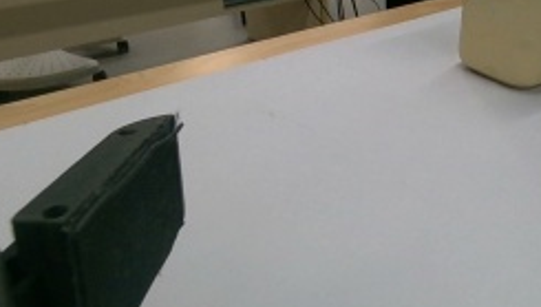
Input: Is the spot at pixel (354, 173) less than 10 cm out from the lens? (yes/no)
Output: no
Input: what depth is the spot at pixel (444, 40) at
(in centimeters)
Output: About 47.0 cm.
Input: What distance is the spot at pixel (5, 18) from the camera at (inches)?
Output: 49.9 in from the camera.
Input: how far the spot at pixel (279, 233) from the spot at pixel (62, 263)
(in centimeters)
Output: It's about 19.1 cm.
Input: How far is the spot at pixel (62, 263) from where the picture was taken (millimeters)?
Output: Roughly 67 mm.
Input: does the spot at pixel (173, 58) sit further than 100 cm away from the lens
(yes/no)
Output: yes
